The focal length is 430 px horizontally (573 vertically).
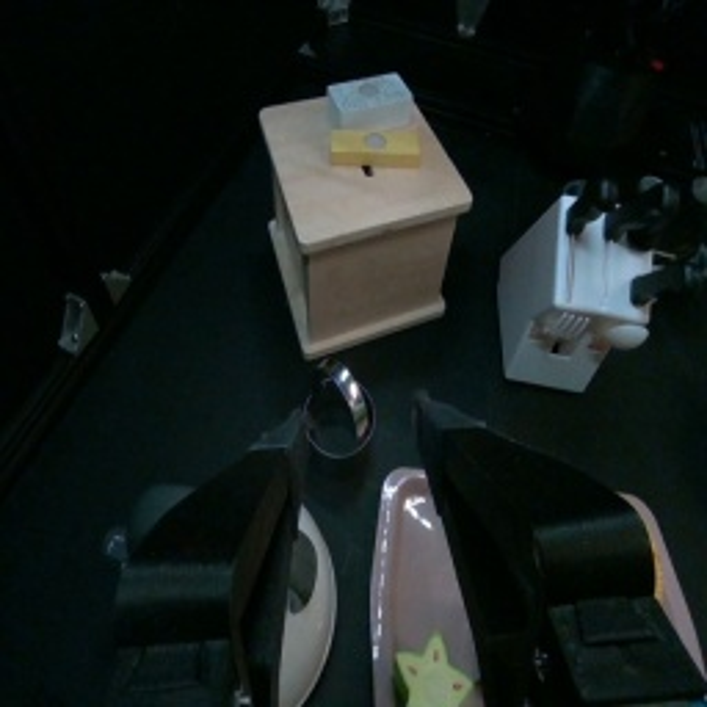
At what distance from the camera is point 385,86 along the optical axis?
1.230 feet

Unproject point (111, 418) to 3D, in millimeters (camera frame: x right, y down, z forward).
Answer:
(-198, 38, 351)

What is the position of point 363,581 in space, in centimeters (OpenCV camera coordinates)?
(0.6, 11.8, 30.3)

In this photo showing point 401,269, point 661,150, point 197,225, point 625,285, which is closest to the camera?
point 625,285

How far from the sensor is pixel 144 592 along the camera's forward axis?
0.227 feet

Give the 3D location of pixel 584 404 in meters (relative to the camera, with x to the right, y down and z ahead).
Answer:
(0.203, 0.032, 0.381)

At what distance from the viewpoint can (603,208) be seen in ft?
0.851

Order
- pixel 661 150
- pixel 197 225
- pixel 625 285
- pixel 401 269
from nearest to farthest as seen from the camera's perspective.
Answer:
pixel 625 285
pixel 401 269
pixel 197 225
pixel 661 150

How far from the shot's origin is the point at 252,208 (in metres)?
0.479

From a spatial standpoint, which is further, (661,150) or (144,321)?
(661,150)

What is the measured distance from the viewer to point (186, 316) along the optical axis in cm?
40.3

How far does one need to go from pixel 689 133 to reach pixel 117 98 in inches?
27.38

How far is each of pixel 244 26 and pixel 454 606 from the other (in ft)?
1.607

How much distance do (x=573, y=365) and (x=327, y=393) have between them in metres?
0.206

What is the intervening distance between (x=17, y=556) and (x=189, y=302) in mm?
198

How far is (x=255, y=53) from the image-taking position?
519 mm

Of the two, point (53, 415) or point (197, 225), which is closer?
point (53, 415)

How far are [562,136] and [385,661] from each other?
0.489 m

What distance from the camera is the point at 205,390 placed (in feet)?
1.206

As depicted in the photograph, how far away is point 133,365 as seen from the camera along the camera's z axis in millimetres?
375

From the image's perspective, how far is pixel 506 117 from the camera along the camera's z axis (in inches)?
22.81

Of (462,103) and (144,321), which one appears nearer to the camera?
(144,321)

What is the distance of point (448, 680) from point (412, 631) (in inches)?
1.91
